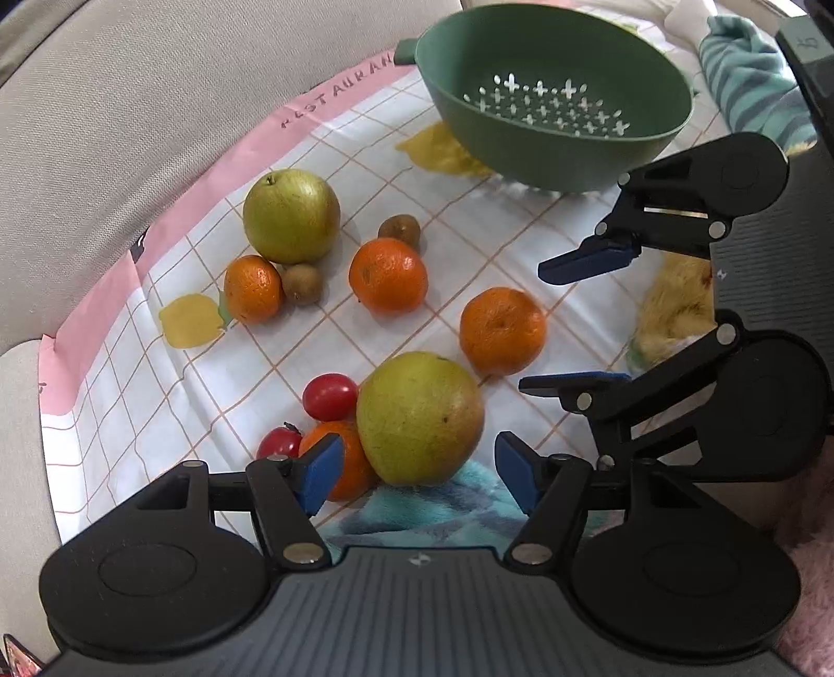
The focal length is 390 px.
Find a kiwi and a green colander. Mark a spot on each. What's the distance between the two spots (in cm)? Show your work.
Kiwi: pixel (302, 280), depth: about 23.1 cm
Green colander: pixel (557, 97), depth: about 28.0 cm
Offset in the image plane: about 26.9 cm
Depth offset = 28.0 - 23.1 = 4.9 cm
Total distance = sqrt(offset in the image plane^2 + depth offset^2) = sqrt(26.9^2 + 4.9^2) = 27.3 cm
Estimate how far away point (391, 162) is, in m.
0.275
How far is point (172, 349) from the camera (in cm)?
25.2
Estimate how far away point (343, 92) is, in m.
0.333
